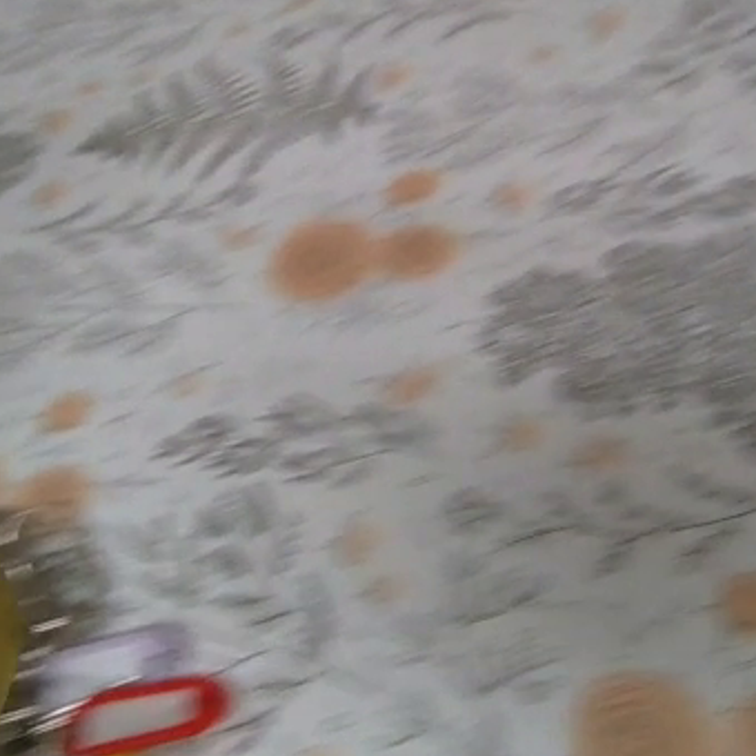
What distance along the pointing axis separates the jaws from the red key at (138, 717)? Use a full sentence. The approach depth from the fingertips to the red key at (138, 717) is about 11.3cm.
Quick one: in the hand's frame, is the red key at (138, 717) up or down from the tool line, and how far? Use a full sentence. In the tool frame, the up-or-down offset from the tool line to the red key at (138, 717) is 16.9cm down.
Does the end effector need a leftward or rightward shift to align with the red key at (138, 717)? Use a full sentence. The red key at (138, 717) lies to the gripper's left.
